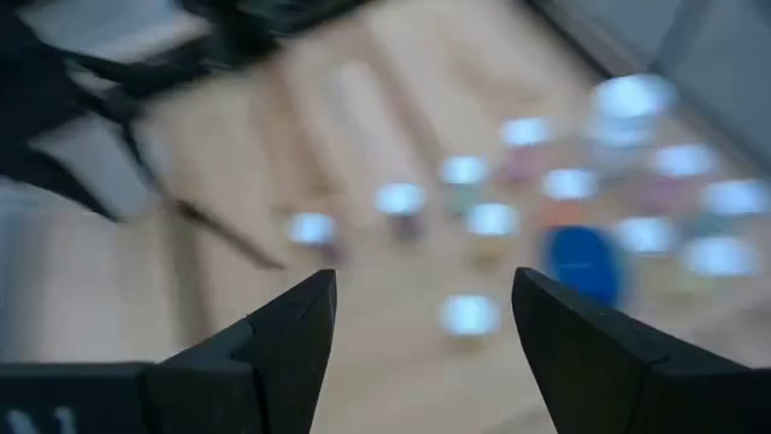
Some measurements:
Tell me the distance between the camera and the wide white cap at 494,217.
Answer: About 14.3 inches
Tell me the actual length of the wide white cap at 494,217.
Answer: About 1.8 inches
